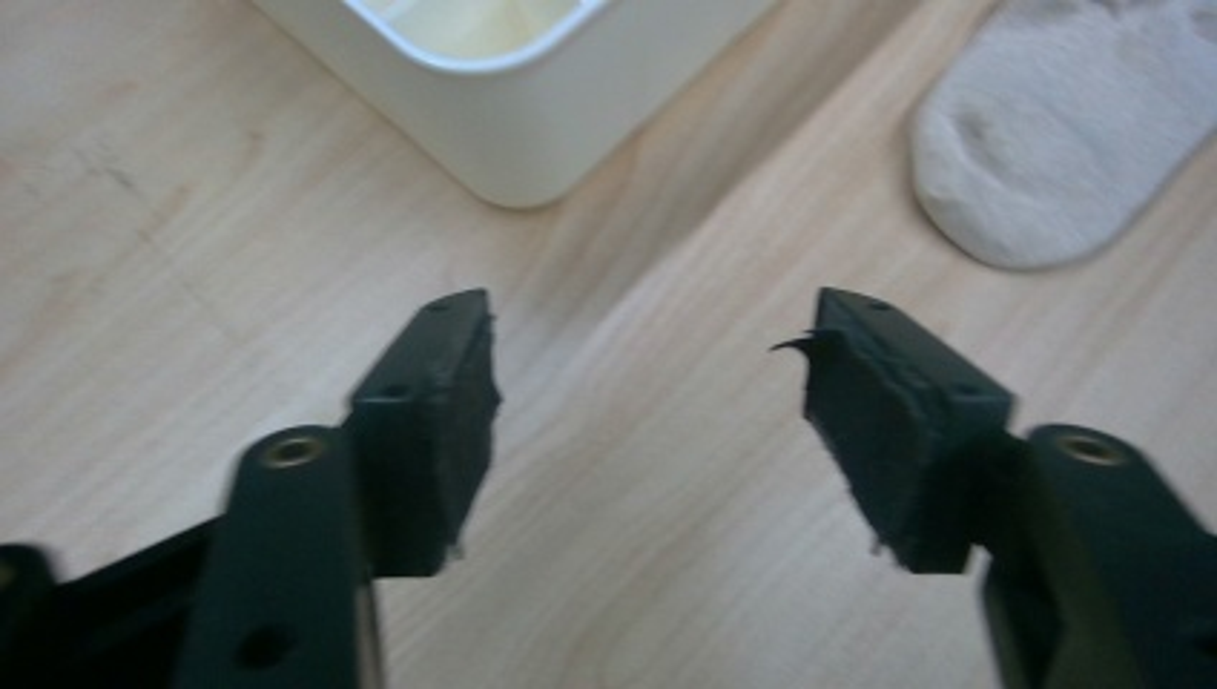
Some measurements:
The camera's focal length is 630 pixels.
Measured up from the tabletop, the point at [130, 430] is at 0.0 cm.
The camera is 19.3 cm above the tabletop.
